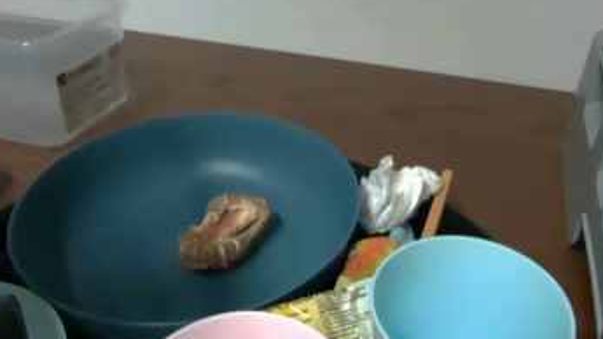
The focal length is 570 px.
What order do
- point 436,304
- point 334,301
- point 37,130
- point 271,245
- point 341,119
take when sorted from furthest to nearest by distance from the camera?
point 341,119 > point 37,130 > point 271,245 > point 334,301 > point 436,304

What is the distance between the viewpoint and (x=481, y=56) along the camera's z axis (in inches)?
23.12

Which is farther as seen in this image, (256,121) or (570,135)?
(570,135)

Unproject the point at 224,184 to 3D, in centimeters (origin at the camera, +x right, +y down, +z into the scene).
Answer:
(-5.6, 1.0, 41.6)

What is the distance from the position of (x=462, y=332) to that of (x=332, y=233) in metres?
0.11

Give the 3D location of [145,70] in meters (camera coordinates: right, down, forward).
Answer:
(-0.172, -0.110, 0.628)

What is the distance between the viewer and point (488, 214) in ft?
1.34

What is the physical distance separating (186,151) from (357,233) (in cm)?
15.4

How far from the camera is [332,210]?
1.166 ft

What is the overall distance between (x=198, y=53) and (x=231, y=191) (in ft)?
1.01

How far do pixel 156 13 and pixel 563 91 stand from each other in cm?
48.9

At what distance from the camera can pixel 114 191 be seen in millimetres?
396

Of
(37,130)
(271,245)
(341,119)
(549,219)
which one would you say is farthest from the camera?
(341,119)

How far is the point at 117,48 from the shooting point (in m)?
0.52

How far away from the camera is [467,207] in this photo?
0.41 meters

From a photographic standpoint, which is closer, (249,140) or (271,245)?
(271,245)

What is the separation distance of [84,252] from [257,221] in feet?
0.36

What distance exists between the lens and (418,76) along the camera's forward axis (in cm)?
61.1

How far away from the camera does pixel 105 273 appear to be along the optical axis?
1.137 feet

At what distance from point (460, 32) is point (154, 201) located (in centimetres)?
36.4

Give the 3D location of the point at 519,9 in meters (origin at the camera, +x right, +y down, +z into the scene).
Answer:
(0.217, -0.159, 0.548)

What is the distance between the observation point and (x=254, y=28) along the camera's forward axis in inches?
26.42

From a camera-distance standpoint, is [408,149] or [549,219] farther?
[408,149]
